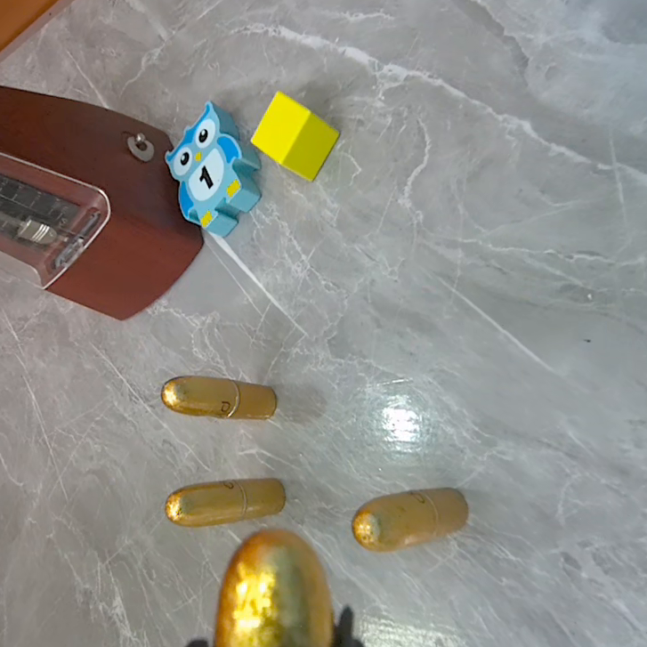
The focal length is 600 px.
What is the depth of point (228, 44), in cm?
40.2
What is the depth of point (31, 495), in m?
0.480
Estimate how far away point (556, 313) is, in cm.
24.7
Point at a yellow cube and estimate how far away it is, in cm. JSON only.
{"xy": [296, 140], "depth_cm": 31.5}
